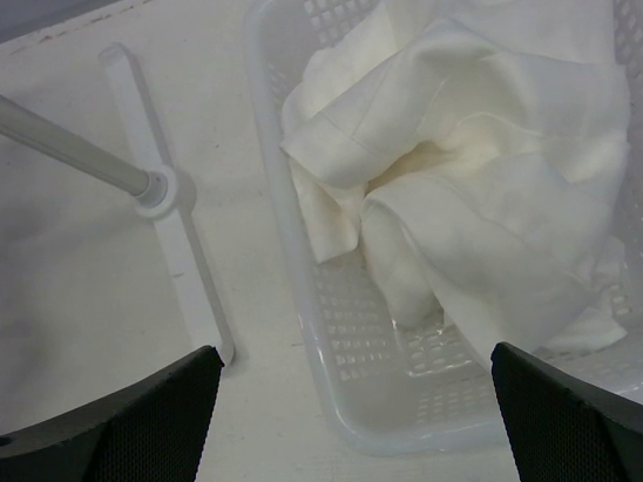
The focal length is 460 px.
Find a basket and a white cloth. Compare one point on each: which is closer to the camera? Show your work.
Basket: pixel (399, 391), depth ≈ 33.9 cm
White cloth: pixel (457, 136), depth ≈ 30.2 cm
Comparison: 30.2 < 33.9
Closer: white cloth
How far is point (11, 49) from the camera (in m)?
0.554
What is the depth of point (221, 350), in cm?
39.8
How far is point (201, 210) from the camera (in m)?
0.449
